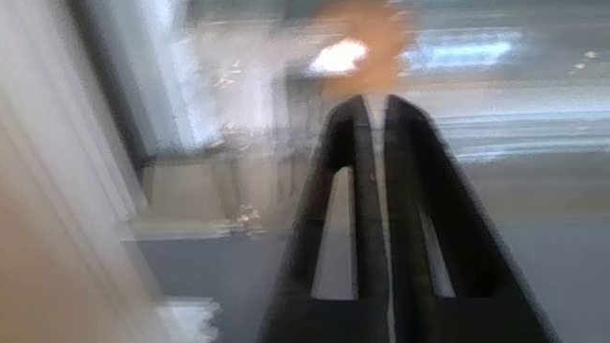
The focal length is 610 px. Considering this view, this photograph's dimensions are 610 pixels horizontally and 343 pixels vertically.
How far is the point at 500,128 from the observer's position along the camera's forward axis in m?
0.409

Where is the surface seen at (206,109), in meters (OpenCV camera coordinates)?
(-0.065, -0.041, 0.402)

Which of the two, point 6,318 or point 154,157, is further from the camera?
point 6,318

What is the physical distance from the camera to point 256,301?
0.465 metres

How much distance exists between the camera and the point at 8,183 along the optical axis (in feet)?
1.633

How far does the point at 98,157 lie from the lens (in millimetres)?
475

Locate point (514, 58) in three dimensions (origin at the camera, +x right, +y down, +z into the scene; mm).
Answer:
(138, -75, 399)

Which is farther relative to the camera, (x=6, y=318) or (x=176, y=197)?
(x=6, y=318)

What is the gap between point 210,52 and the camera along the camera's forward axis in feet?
1.221

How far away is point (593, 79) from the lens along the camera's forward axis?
38.6 centimetres

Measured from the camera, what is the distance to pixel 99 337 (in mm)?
728

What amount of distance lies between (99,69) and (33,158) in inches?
4.49

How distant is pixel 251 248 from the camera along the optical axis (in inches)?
15.95

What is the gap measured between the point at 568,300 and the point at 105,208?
0.379 m

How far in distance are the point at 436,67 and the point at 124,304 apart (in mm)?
442

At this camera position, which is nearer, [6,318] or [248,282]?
[248,282]

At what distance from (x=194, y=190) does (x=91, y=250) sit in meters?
0.218

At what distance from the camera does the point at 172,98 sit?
39.6 cm

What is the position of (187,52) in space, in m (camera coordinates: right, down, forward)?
(-0.071, -0.072, 0.369)

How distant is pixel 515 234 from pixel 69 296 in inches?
18.32

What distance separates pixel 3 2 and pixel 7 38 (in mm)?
28
